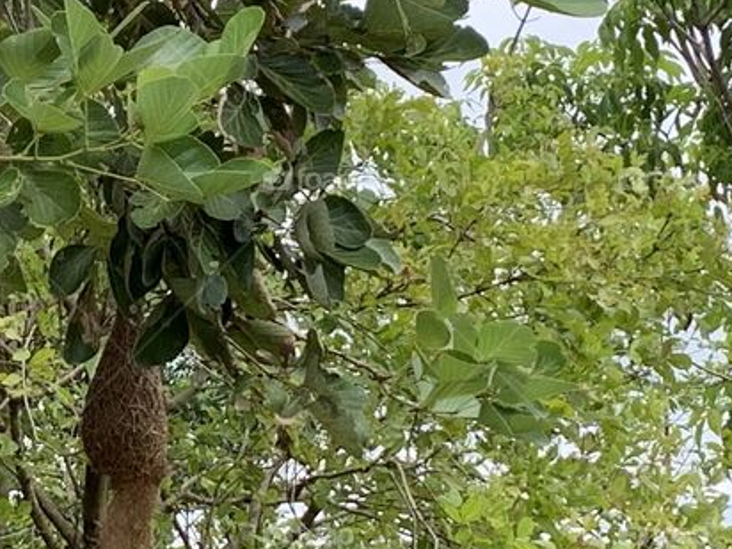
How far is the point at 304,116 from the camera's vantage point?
6.67 ft

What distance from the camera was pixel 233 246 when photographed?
1708 millimetres

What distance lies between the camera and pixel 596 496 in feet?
11.0

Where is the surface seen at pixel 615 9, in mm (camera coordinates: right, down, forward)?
(1042, -1107, 7655)

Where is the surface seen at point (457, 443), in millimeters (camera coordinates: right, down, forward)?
(187, 346, 3728)

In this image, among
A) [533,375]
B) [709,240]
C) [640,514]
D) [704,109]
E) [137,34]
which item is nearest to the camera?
[533,375]

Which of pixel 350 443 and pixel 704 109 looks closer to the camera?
pixel 350 443

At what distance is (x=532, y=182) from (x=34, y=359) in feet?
3.61

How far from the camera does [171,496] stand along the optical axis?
4076 mm

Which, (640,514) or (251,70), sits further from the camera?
(640,514)

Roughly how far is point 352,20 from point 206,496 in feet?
8.29

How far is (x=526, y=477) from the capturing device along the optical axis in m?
3.46

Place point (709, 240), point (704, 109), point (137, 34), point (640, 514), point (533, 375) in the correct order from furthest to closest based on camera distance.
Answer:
point (704, 109), point (709, 240), point (640, 514), point (137, 34), point (533, 375)

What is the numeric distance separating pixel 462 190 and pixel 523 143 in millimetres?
1338

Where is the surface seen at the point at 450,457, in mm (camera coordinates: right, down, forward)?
(162, 353, 3506)

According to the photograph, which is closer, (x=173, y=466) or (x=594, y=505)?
(x=594, y=505)

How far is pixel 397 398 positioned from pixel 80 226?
0.42 m

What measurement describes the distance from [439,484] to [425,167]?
3.00ft

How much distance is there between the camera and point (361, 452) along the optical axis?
2005 millimetres

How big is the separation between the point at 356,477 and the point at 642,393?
60 centimetres

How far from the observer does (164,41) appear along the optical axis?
137 centimetres

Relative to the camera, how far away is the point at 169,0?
207 centimetres

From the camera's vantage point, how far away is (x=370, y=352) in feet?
10.9
